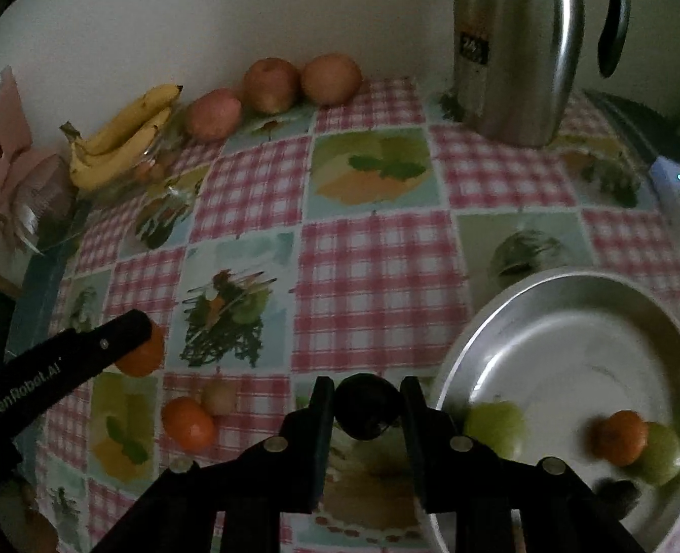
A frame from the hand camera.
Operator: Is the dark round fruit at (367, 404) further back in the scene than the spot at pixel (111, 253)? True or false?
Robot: false
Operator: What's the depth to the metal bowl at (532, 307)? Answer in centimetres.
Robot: ~17.1cm
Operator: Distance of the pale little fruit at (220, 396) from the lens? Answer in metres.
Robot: ~0.191m
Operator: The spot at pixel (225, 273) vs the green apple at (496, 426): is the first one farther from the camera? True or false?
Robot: true
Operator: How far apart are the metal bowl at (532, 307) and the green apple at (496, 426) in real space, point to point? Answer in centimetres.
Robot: ~8.2cm
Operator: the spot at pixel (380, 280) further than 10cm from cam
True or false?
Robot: true
